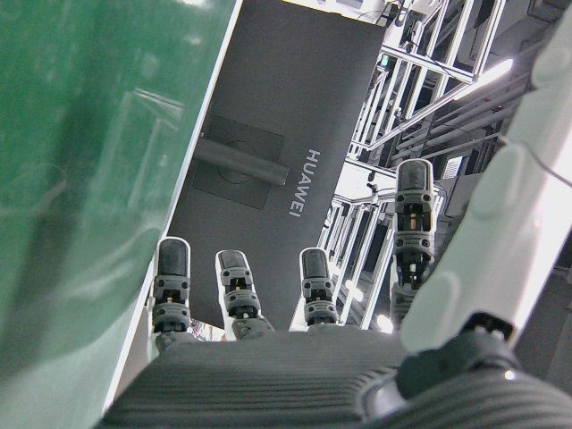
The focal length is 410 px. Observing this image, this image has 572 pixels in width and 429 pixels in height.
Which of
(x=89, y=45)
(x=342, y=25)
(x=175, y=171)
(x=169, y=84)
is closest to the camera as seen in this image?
(x=89, y=45)

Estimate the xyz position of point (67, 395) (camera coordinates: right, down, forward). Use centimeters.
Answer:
(-7.9, 6.4, 14.8)

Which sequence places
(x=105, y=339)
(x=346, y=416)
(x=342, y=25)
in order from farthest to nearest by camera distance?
(x=342, y=25)
(x=105, y=339)
(x=346, y=416)

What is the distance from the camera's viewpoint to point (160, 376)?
0.261 feet

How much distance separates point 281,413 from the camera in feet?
0.227

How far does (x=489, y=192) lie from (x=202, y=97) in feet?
0.541

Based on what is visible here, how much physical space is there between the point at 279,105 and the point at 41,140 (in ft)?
1.948

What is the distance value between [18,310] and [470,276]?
0.100 meters

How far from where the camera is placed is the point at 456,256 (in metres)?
0.077

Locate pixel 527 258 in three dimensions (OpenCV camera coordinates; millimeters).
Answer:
(42, 7, 71)

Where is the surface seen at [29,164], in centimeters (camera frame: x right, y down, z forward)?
(-5.3, -1.1, 8.5)

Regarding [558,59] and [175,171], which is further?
[175,171]

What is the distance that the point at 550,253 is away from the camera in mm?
72

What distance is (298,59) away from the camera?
0.653 metres

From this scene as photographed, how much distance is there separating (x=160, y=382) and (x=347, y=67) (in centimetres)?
63.9

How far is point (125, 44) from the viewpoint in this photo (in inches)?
4.26

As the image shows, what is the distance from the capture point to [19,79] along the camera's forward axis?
0.073 meters

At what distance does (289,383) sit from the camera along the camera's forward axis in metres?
0.076

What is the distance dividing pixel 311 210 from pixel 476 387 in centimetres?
59.8

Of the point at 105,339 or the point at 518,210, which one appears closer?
the point at 518,210

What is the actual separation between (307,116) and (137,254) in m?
0.505

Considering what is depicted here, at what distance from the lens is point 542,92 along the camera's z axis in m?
0.075

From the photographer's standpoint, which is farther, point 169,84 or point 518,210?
point 169,84
